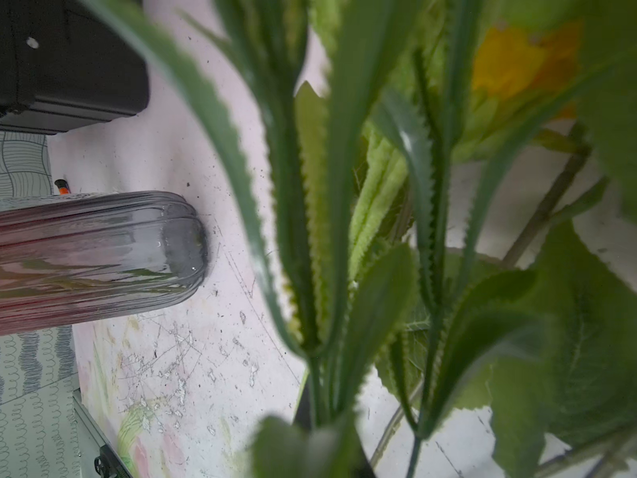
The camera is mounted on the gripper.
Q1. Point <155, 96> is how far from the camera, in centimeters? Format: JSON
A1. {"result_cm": 27.8}

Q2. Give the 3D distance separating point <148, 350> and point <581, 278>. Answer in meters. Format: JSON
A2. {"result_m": 0.442}

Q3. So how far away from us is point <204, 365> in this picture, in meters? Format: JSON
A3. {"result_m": 0.284}

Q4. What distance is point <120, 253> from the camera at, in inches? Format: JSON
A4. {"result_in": 7.9}

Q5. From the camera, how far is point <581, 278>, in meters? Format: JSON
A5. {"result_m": 0.099}

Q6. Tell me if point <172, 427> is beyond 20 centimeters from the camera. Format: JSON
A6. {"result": true}

